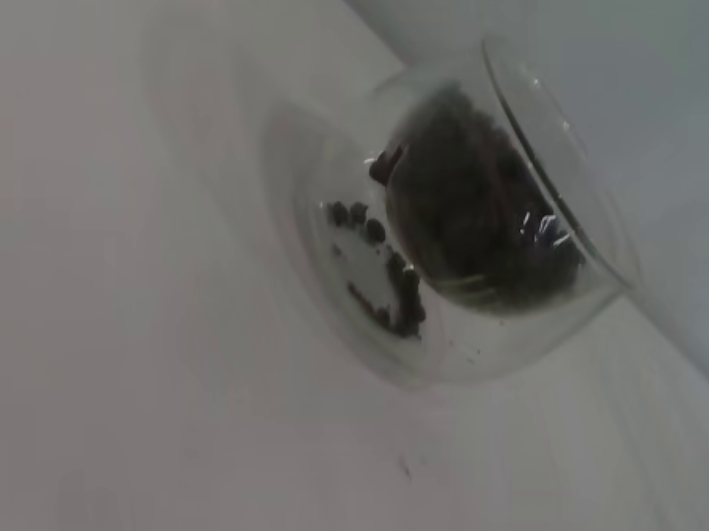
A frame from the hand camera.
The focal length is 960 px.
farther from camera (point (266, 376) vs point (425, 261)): Point (425, 261).
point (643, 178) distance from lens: 602 mm.
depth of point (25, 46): 221 mm.
